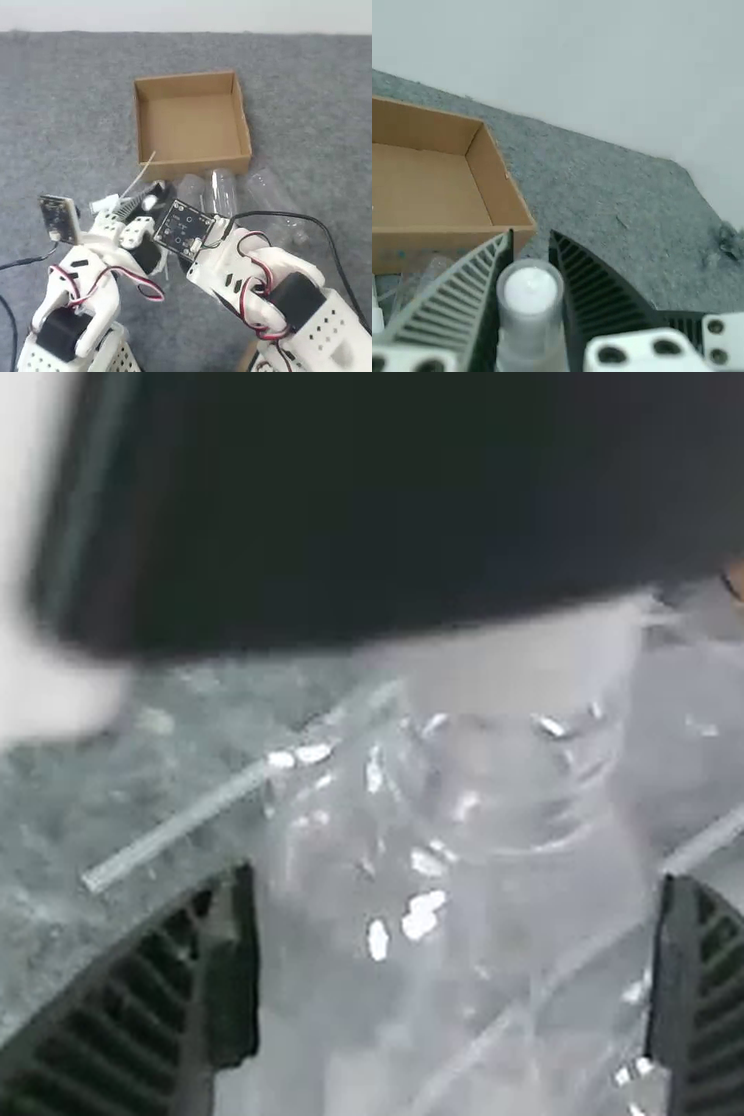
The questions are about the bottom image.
### What's the camera's distance to the surface at (271, 784)? Report lengths in mm.
~241 millimeters.

### depth of the surface at (145, 854) relative to the surface at (681, 941), how much more
Report lengths in mm.
~114 millimeters.

### What distance is the surface at (329, 786) from the camera at? Report lengths in mm.
~236 millimeters.

### Estimate how far from the lens the surface at (334, 761) is. Report lengths in mm.
~240 millimeters.

### How far off is the surface at (73, 831) from whoever took this picture? Report lengths in mm.
~233 millimeters.

### What is the distance between the camera and the surface at (75, 839)? Report lengths in mm.
~232 millimeters.

